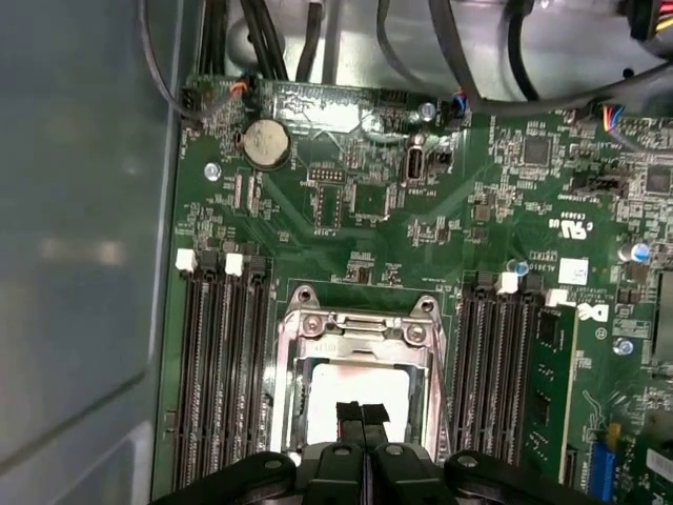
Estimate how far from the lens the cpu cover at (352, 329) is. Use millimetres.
183

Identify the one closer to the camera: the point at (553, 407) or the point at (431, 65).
point at (553, 407)

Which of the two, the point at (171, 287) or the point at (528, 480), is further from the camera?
point at (171, 287)

